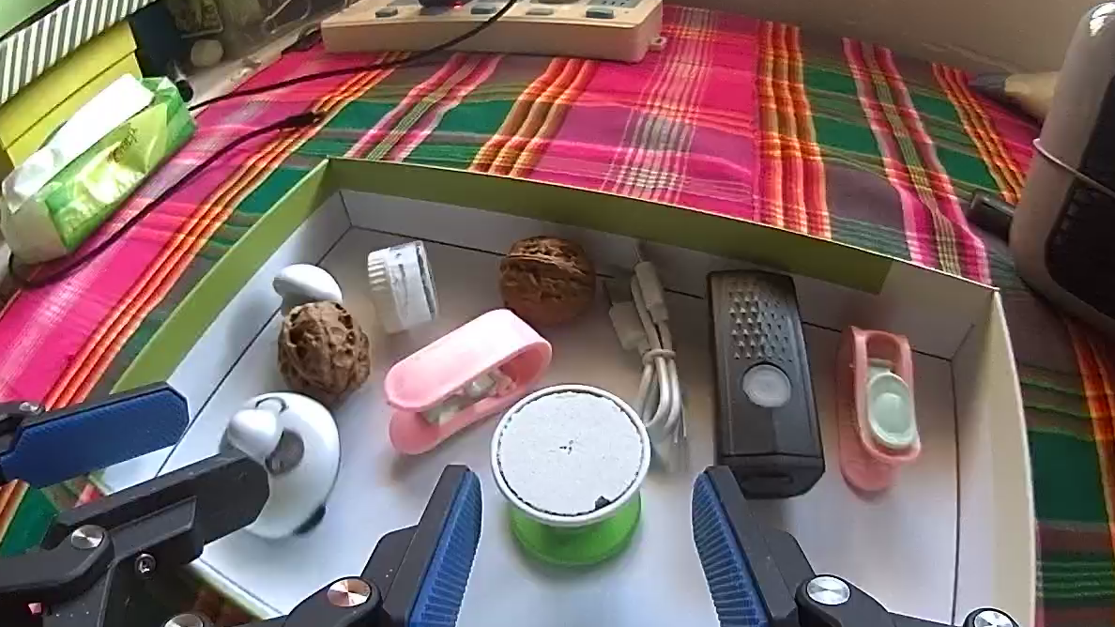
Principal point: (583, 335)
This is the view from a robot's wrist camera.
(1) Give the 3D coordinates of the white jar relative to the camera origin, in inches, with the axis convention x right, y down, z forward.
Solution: -2.1, -0.6, 6.5
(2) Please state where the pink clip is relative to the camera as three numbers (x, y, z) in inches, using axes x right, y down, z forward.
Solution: -1.2, 0.5, 5.6
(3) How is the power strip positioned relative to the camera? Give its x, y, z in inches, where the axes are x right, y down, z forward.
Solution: 0.1, -7.4, 12.7
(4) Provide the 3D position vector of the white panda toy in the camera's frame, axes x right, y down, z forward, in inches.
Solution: -2.9, 1.2, 5.2
